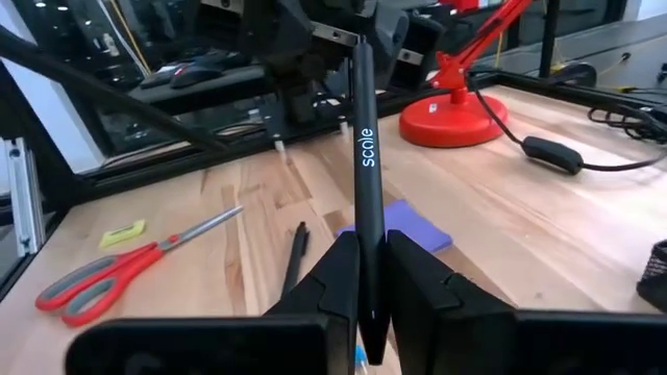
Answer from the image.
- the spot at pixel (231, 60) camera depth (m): 0.9
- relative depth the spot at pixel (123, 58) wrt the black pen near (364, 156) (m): 2.8
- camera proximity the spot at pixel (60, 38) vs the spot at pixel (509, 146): spot at pixel (509, 146)
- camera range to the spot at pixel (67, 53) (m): 2.8
